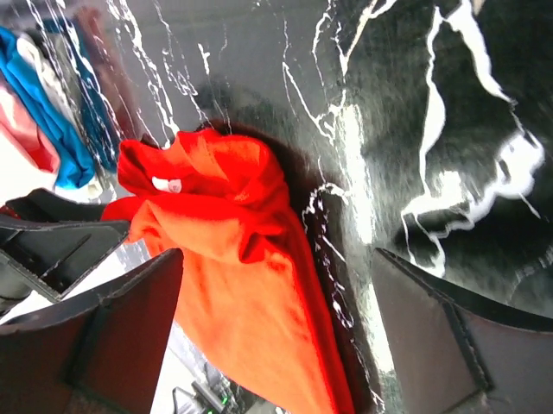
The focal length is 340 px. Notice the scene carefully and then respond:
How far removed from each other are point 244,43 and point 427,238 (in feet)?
0.397

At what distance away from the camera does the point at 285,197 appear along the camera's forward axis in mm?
184

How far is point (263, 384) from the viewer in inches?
10.37

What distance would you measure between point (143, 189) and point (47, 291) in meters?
0.114

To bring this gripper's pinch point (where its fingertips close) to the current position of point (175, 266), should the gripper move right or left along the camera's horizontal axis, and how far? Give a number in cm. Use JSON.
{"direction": "left", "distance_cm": 4.1}

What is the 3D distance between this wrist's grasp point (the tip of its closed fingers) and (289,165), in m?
0.051

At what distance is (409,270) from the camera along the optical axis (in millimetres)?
112

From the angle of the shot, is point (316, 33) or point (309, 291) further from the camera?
point (309, 291)

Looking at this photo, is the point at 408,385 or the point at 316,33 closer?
the point at 408,385

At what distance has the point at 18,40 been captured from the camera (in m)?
0.403

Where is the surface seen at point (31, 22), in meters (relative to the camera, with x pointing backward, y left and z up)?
(-0.407, 0.302, 0.229)

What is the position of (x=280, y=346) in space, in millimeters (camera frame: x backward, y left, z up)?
(-222, 0, -89)

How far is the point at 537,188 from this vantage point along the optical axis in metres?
0.098

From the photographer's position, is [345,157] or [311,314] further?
[311,314]

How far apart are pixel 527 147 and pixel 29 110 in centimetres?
53.0

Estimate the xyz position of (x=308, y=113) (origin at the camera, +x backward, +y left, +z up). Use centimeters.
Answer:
(-15.1, -1.3, 4.3)

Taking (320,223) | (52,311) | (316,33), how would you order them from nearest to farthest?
(52,311) < (316,33) < (320,223)

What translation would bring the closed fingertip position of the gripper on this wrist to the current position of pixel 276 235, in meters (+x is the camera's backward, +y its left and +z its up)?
(-0.027, 0.000, 0.006)

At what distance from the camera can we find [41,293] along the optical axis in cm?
27.5

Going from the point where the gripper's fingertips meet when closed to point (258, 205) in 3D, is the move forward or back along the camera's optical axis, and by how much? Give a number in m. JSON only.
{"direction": "forward", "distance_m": 0.026}

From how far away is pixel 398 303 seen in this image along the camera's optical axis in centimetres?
11.6

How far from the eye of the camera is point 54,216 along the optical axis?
1.193 ft

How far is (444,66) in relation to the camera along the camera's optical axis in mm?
102

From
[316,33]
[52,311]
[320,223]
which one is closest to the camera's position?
[52,311]

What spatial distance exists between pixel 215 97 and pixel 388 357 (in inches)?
7.05
